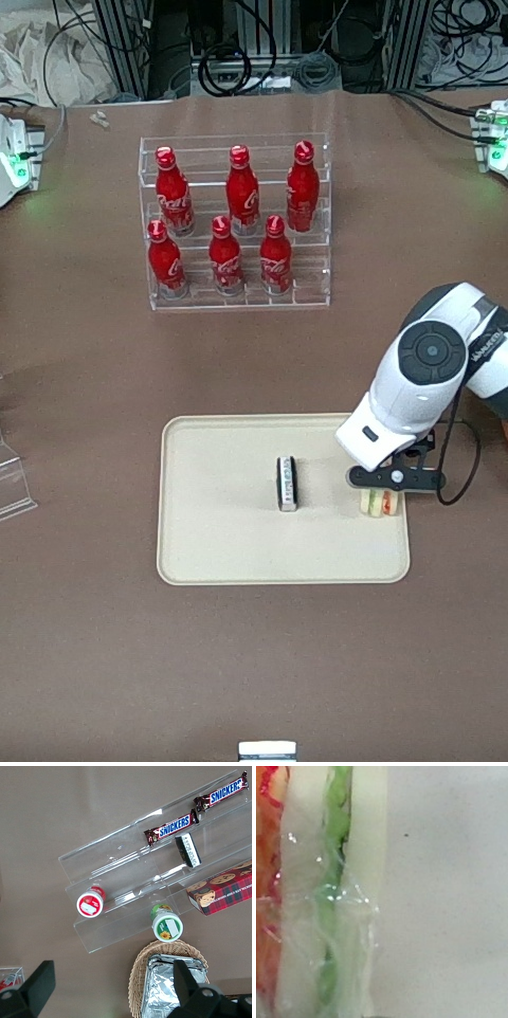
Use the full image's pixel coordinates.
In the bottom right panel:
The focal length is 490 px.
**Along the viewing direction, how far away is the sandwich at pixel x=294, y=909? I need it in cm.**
12.0

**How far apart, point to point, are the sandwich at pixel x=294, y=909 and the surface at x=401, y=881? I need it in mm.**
93

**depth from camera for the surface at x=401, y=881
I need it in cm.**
20.7

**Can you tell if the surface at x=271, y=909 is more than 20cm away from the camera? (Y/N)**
N

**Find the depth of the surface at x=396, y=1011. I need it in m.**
0.221

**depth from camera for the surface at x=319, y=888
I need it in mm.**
123

